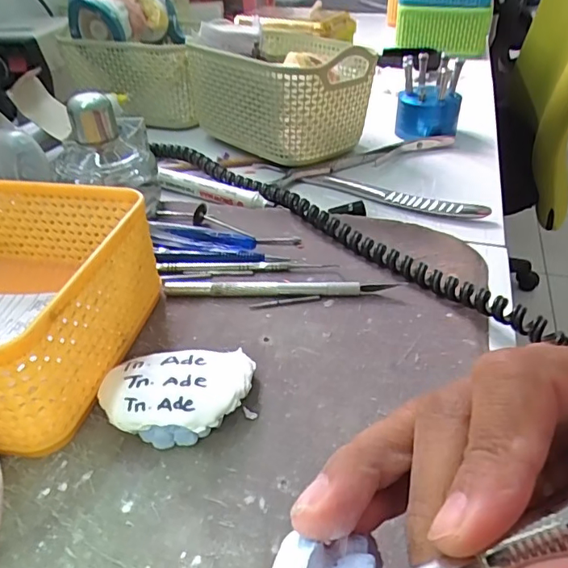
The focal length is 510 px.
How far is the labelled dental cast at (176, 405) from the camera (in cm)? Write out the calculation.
Opposite edges: (97, 397), (254, 375)
True size ~ 7.2 cm
Apparent size = sqrt((254 - 97)**2 + (397 - 375)**2) = 159 px
Depth = focal length * true size / apparent size = 510 * 7.2 / 159 = 23.1 cm
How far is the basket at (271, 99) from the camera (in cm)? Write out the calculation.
Opposite edges: (191, 89), (372, 89)
True size ~ 16.5 cm
Apparent size = 372 - 191 = 181 px
Depth = focal length * true size / apparent size = 510 * 16.5 / 181 = 46.5 cm
